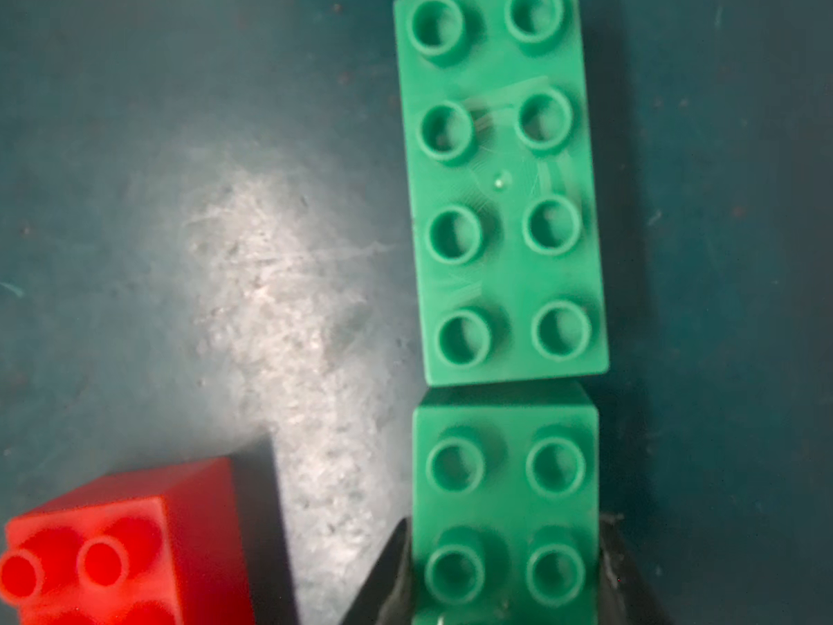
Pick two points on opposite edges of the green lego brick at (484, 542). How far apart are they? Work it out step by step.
True size ≈ 3.1 cm
Edge pixels: (412, 542), (598, 542)
Size in the image = 598 − 412 = 186 px
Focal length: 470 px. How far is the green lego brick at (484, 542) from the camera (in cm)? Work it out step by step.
Distance from the camera = focal length × true size ÷ size in the image = 470 × 3.1 ÷ 186 = 7.8 cm
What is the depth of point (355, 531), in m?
0.107
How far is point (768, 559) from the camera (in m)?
0.102
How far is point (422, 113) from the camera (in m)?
0.078
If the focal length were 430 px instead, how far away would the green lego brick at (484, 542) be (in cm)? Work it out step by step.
Distance from the camera = focal length × true size ÷ size in the image = 430 × 3.1 ÷ 186 = 7.2 cm
